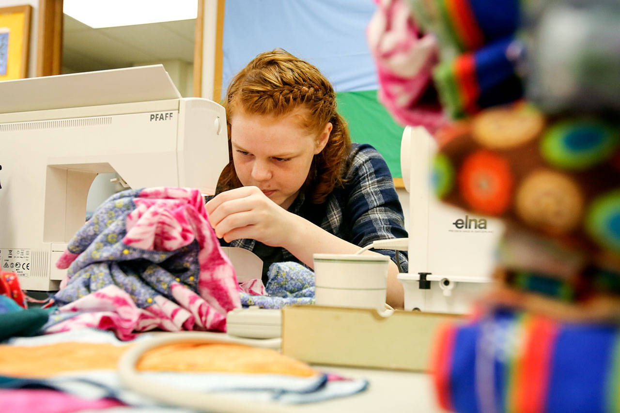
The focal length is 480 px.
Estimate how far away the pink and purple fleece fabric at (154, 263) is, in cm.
51.8
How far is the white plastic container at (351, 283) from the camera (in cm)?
48.5
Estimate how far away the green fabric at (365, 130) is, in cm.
193.3
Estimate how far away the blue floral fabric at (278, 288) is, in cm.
65.8
